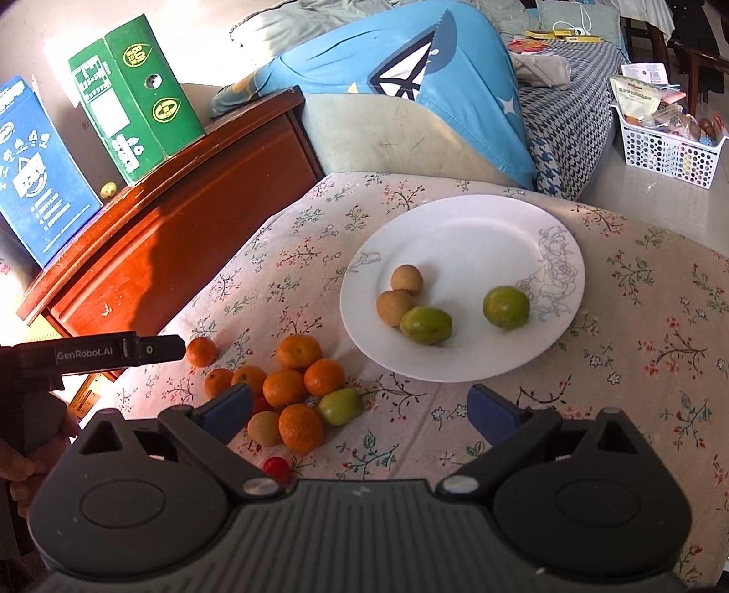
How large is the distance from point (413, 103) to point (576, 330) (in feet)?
0.940

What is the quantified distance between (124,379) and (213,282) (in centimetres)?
18.0

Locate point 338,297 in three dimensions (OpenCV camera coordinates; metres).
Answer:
(-0.019, -0.009, 0.313)

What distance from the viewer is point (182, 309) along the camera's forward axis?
1.382 ft

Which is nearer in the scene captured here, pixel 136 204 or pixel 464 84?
pixel 464 84

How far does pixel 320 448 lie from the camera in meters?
0.217

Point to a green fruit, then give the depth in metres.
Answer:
[341, 406], 0.216 metres

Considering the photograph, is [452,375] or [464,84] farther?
[464,84]

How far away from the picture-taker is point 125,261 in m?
0.347

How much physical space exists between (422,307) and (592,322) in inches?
5.01

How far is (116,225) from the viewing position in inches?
12.31

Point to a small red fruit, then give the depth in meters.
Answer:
(276, 468), 0.201 meters

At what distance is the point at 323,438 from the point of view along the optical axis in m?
0.221

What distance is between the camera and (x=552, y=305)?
21.0cm

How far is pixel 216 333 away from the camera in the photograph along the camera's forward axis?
35.0 cm

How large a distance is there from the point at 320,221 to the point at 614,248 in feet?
1.099

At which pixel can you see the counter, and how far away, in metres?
(638, 319), 0.184 metres

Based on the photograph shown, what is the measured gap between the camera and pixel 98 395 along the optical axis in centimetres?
46.1

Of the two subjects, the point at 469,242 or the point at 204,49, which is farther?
the point at 204,49

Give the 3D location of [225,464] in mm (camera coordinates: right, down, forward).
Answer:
(-28, 33, 63)
